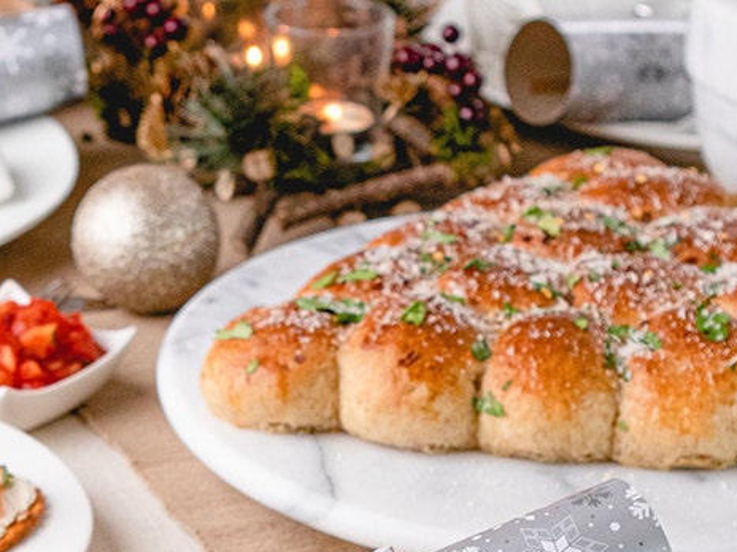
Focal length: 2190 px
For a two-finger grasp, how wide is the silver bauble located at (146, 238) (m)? 0.064 metres
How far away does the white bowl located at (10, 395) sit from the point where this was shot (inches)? 33.3 inches
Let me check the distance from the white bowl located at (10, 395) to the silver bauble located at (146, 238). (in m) 0.123 metres
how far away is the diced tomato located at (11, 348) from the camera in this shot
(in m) 0.872 metres
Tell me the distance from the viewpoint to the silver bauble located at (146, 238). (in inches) 36.9 inches
